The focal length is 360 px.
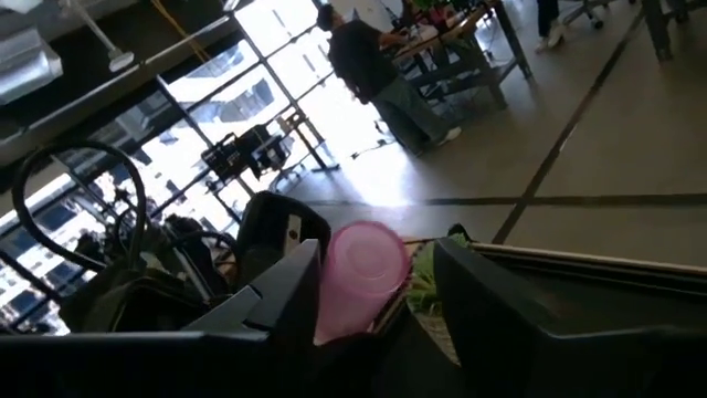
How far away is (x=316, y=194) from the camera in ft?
13.99

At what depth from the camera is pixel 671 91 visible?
7.064ft

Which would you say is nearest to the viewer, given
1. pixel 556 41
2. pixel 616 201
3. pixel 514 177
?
pixel 616 201

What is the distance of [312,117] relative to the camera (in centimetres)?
464.9

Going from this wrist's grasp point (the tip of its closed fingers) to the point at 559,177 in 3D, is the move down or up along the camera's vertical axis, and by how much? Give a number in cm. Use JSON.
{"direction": "up", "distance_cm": 14.6}

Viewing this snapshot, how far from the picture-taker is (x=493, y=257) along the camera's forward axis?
692mm

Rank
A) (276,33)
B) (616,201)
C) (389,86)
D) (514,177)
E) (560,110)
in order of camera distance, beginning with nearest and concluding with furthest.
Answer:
(616,201) < (514,177) < (560,110) < (389,86) < (276,33)

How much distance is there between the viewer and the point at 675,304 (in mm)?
448

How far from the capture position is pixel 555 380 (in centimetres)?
5.4

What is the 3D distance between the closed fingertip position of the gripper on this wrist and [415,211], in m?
2.71

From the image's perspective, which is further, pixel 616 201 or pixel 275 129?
pixel 275 129

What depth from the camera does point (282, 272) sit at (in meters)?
0.08

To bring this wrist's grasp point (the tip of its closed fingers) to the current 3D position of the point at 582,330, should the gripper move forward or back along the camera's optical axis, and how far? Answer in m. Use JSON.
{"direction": "back", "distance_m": 0.053}

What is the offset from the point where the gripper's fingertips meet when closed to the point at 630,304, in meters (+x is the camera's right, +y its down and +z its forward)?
(0.365, 0.124, 0.371)

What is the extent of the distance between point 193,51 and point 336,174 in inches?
85.83

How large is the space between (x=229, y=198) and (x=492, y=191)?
3021mm

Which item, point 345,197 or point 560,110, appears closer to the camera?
point 560,110

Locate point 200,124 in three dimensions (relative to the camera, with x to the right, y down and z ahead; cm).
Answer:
(-177.2, -87.2, 419.0)

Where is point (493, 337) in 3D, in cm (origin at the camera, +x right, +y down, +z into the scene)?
(2.8, 2.8, 7.2)

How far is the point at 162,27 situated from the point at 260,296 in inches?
192.46

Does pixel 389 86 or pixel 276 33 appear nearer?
pixel 389 86

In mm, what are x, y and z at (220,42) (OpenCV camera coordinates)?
(-1565, -1857, 4249)

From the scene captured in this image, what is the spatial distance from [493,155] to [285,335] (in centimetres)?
294.6

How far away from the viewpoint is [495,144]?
287.4 cm

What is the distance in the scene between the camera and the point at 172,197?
4.05 meters

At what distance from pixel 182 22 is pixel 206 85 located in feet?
2.41

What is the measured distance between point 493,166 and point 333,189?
6.369 ft
